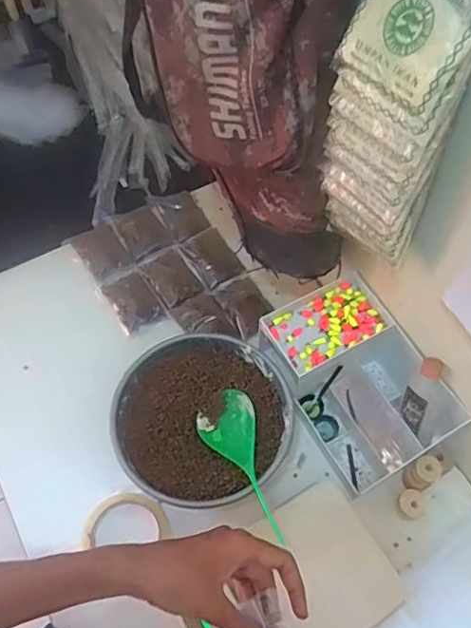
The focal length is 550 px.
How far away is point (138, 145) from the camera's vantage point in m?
0.90

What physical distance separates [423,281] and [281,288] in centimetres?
24.7

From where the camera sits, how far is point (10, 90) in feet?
3.31

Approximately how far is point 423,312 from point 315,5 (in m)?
0.34

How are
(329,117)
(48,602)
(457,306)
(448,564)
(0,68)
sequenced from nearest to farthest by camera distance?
(48,602), (329,117), (457,306), (448,564), (0,68)

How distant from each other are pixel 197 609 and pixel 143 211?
23.08 inches

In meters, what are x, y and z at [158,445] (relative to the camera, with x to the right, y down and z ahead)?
(-0.087, 0.148, 0.628)

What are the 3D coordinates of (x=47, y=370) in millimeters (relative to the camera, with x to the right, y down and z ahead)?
(-292, 87, 867)

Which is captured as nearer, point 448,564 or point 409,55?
point 409,55

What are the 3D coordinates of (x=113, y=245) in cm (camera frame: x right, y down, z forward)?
(-17.7, -9.9, 81.1)

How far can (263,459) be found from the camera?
0.62m

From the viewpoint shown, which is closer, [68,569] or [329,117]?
[68,569]

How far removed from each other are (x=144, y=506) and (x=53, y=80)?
76.1cm

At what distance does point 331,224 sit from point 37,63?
700 mm

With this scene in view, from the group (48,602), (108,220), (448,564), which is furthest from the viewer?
(108,220)

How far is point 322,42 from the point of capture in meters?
0.44

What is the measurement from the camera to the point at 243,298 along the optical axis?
776 mm

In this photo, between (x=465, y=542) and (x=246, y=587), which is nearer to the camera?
(x=246, y=587)

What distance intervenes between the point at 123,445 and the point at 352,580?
0.898ft

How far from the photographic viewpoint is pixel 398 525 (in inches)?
25.76

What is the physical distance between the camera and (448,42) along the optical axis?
376mm

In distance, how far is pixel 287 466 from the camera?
68.3cm

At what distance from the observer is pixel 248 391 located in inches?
26.06
